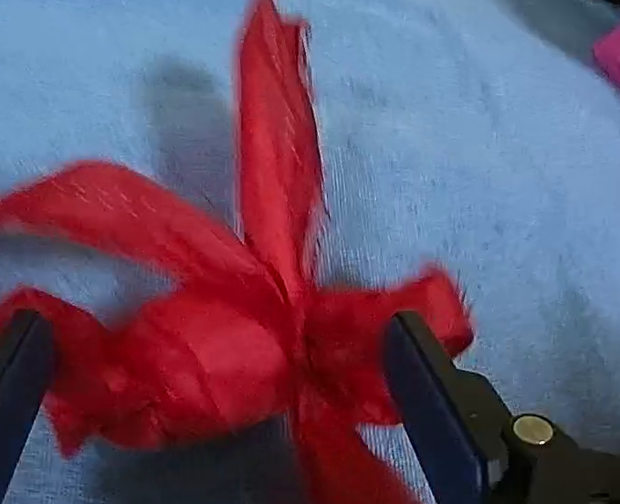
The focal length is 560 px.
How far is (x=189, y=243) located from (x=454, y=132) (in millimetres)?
179

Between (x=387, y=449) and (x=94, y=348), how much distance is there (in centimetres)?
8.7

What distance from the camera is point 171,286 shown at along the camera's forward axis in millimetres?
170

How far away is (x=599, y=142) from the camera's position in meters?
0.312

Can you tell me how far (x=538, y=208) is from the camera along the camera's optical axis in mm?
248

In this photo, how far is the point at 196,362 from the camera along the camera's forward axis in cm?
12.3

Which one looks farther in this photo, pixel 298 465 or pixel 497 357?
pixel 497 357

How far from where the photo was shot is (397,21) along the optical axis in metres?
0.320

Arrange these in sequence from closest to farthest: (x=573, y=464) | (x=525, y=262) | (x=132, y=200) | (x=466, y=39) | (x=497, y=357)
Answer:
(x=573, y=464), (x=132, y=200), (x=497, y=357), (x=525, y=262), (x=466, y=39)

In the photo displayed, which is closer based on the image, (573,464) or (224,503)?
(573,464)

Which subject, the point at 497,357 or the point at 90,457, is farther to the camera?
the point at 497,357

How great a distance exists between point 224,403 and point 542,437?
0.072m

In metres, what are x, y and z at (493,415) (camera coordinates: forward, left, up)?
(0.088, -0.031, -0.028)

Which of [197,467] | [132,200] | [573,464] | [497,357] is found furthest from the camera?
[497,357]

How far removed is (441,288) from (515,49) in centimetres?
27.4

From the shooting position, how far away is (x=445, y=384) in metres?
0.095

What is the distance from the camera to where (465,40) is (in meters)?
0.334

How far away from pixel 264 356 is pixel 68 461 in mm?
59

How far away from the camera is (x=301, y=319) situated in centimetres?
13.6

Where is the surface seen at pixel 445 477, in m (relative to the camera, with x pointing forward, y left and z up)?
(0.087, -0.024, -0.038)

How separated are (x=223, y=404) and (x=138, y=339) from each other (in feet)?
0.082

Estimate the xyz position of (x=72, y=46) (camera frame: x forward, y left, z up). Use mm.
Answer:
(226, 107, 93)

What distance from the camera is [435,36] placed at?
321 millimetres
